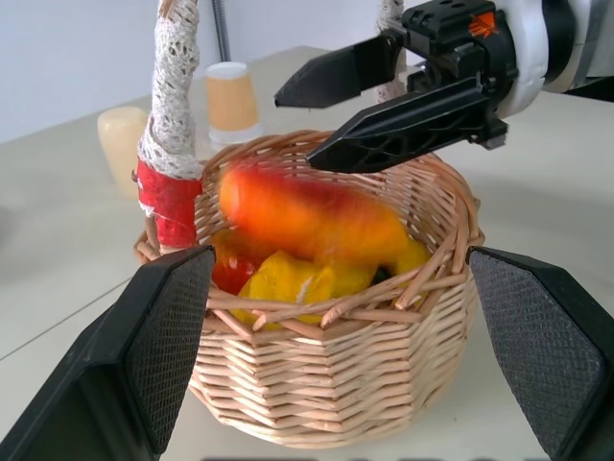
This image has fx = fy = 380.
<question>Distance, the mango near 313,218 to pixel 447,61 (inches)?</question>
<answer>4.0</answer>
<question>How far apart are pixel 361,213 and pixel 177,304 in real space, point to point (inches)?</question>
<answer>6.0</answer>
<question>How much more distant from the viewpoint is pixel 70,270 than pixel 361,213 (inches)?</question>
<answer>4.5</answer>
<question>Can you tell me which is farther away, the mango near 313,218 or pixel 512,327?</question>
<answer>mango near 313,218</answer>
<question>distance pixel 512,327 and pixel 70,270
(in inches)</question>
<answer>13.9</answer>
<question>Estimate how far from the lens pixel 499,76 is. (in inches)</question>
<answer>6.0</answer>
